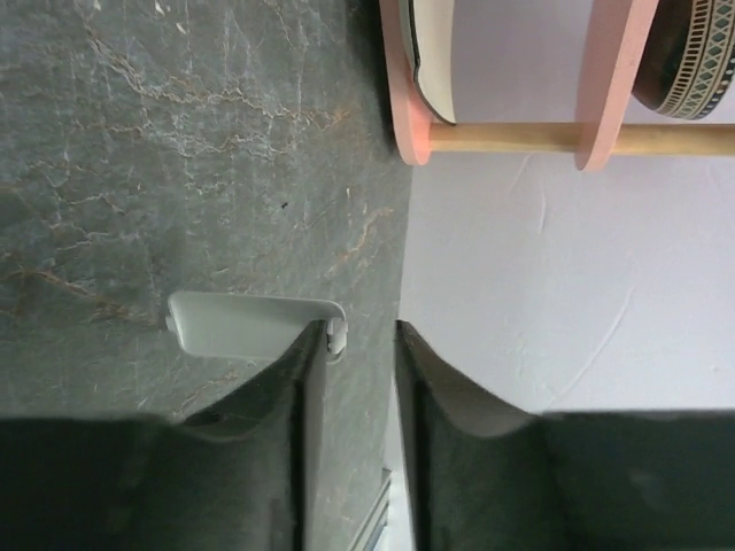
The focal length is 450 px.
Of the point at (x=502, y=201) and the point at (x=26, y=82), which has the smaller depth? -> the point at (x=26, y=82)
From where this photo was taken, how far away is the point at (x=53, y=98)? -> About 11.4 cm from the camera.
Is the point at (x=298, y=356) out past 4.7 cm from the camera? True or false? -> True.
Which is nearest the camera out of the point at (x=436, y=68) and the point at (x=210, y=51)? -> The point at (x=210, y=51) is closest.
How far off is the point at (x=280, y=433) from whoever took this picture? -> 6.6 cm.
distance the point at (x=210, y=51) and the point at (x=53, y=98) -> About 7.2 cm, straight-line.
